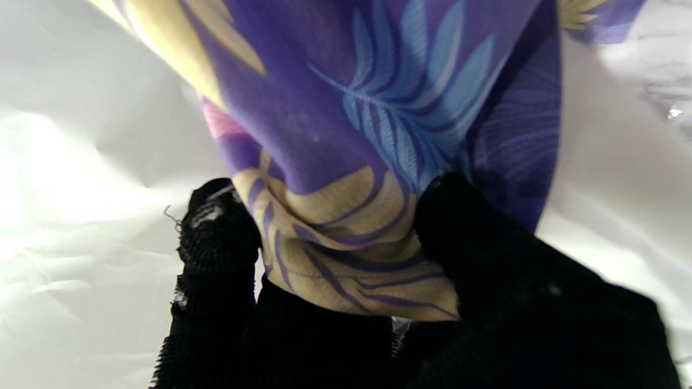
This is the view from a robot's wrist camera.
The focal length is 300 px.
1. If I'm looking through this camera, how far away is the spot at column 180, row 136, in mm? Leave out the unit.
650
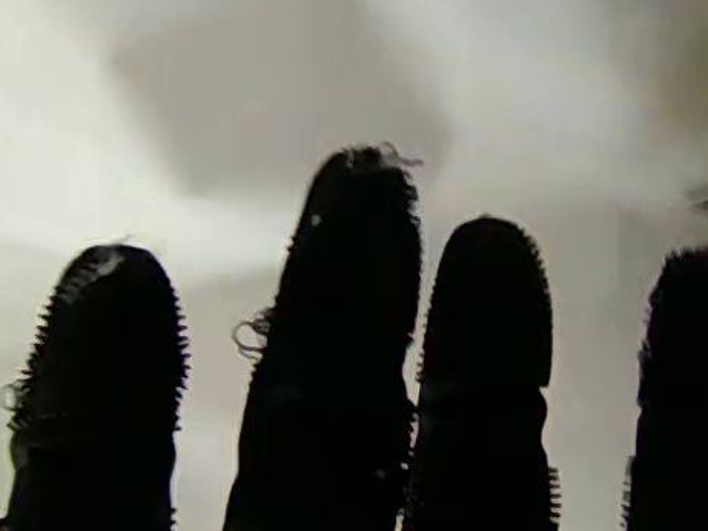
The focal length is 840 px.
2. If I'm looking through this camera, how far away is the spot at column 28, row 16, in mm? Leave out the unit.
519
